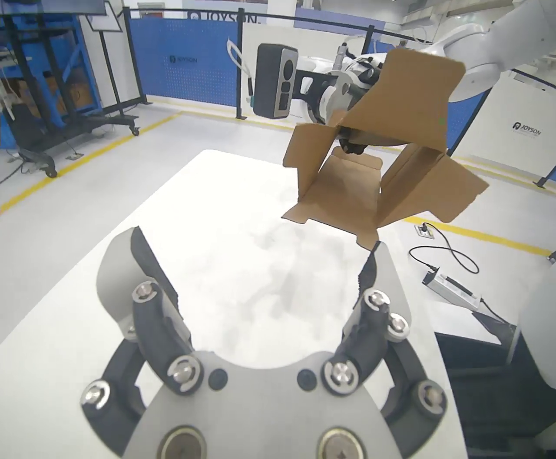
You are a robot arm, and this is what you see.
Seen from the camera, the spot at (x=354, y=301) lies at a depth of 353 mm.
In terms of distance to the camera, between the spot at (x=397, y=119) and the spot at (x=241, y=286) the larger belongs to the spot at (x=241, y=286).
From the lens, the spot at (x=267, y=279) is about 360 mm away.
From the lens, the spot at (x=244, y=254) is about 393 mm away.
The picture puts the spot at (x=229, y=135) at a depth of 2472 mm.
